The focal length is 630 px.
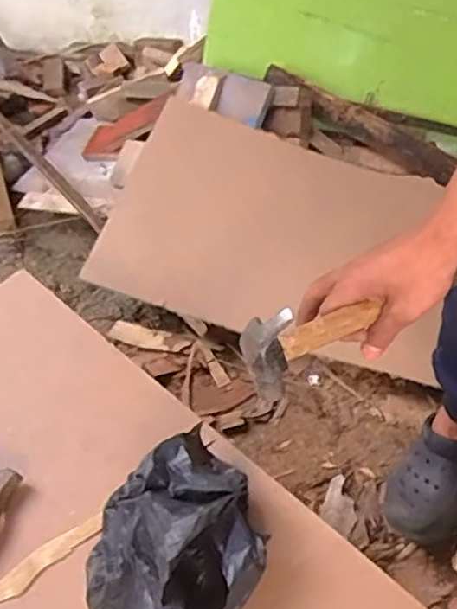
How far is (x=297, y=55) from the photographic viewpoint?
55.81 inches

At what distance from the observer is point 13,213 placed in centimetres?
148.9

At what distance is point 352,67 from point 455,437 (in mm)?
874

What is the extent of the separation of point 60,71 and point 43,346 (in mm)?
1240

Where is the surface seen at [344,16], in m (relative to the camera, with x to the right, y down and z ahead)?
(0.263, -0.636, 1.376)

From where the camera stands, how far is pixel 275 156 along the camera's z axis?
1.332 m

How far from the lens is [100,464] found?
29.78 inches

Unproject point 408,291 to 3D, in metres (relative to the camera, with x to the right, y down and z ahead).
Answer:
(0.137, -0.010, 0.456)

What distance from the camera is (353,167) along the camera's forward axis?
51.86 inches

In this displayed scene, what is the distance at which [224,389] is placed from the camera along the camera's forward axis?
45.90 inches

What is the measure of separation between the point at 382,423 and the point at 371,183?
0.516 metres

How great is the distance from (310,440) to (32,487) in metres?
0.491

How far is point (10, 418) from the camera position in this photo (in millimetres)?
812

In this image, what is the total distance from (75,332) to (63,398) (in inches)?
4.02

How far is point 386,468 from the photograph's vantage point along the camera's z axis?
101.8cm

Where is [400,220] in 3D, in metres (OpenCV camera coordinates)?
(0.357, -0.173, 1.248)

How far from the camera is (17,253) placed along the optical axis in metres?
1.483
